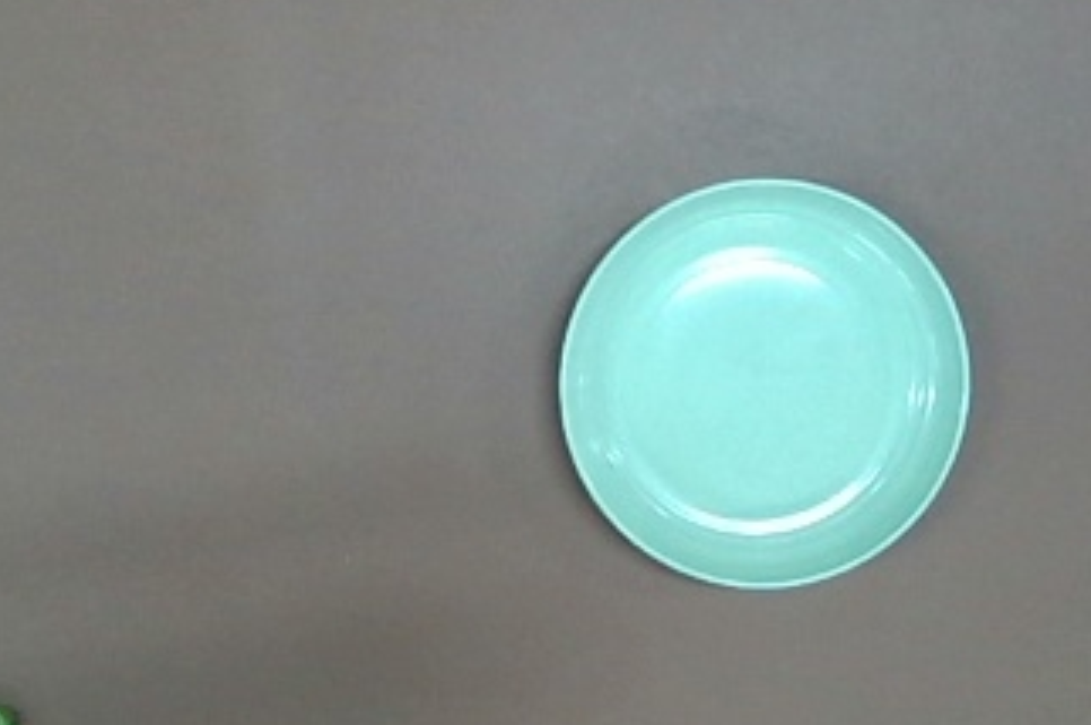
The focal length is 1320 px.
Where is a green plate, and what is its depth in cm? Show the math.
Pixel: (764, 387)
Edges: (557, 384), (970, 384)
Size in the image = 970 − 557 = 413 px
Actual size ≈ 20.1 cm
Distance from the camera = focal length × actual size ÷ size in the image = 1320 × 20.1 ÷ 413 = 64.2 cm
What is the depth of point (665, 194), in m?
0.647
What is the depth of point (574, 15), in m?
0.641
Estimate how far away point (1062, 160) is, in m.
0.647
